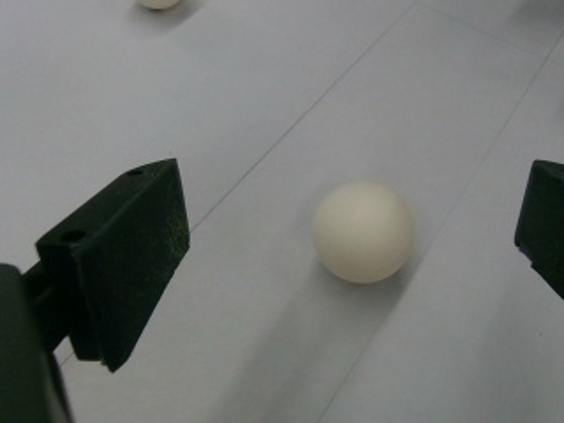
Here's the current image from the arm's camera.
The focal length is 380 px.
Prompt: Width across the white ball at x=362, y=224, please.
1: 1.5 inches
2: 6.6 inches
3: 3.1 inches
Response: 1

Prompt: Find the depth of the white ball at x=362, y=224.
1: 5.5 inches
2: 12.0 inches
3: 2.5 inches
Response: 1

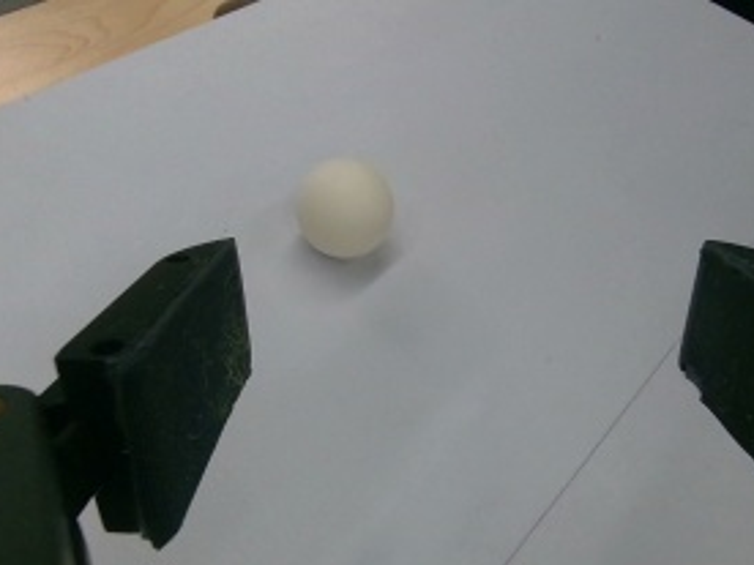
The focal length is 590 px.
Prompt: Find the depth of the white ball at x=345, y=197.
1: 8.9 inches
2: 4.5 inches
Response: 1

